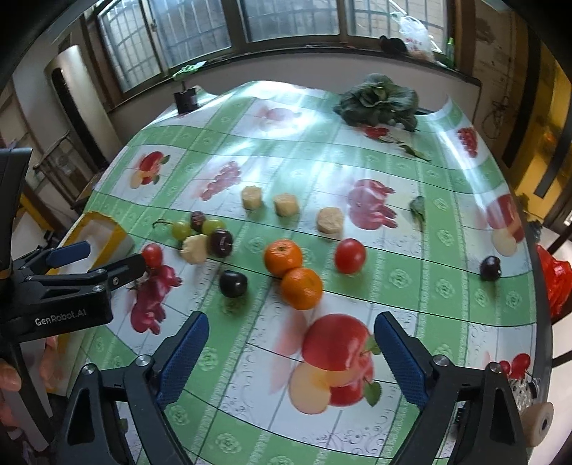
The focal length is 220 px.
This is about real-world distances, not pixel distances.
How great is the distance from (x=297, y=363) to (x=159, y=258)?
189mm

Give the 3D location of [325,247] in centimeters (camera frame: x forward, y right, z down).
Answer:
(22.6, 3.9, -0.6)

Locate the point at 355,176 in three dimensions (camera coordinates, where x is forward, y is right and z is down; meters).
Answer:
(0.282, 0.094, -0.107)

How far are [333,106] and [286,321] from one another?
1.543ft

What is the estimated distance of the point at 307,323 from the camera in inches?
7.33

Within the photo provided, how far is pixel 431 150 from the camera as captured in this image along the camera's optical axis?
0.31m

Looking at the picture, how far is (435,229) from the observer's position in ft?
0.72

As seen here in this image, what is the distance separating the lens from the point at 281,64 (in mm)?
900

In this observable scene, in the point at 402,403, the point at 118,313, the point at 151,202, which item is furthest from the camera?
the point at 151,202

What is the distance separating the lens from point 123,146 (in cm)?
142.5

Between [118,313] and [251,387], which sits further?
[118,313]

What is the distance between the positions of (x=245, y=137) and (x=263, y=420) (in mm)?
433

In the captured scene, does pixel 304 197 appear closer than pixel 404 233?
No

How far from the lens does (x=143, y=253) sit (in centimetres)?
22.1

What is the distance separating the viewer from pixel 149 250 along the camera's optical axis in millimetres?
222

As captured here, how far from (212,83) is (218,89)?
6.8cm

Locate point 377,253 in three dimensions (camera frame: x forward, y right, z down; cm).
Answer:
(21.4, 9.2, 0.0)

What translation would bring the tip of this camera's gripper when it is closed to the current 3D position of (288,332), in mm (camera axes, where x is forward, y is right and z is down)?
(54, 0, 32)

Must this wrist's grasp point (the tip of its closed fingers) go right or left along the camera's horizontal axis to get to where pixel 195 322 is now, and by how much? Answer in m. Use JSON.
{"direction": "left", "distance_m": 0.046}

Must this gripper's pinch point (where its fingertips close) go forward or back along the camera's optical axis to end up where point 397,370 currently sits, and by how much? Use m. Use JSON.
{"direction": "back", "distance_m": 0.048}

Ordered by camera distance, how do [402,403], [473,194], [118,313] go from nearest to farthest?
[402,403], [118,313], [473,194]

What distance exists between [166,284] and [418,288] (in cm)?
27.1

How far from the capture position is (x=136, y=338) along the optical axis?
0.19 meters

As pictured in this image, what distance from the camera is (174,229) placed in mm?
244

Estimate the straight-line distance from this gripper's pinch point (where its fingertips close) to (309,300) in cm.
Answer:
4.9

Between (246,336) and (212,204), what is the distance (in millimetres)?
186

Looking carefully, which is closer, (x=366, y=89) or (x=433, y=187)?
(x=433, y=187)
